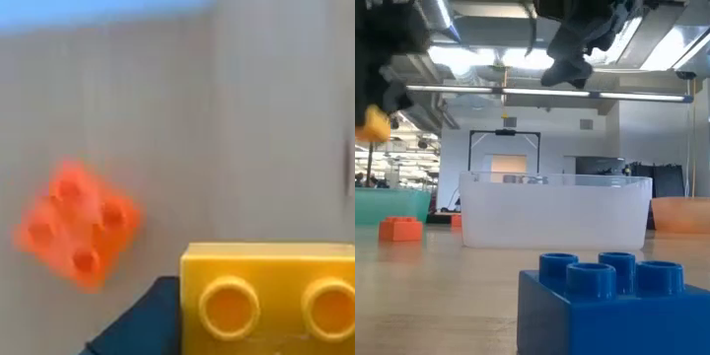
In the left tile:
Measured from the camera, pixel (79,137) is 8.3 in away.
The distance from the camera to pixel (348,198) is 8.6 in.
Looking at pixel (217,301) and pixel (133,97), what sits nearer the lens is pixel (217,301).
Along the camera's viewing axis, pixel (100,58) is 8.5 in out.
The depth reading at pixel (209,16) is 8.7 in.
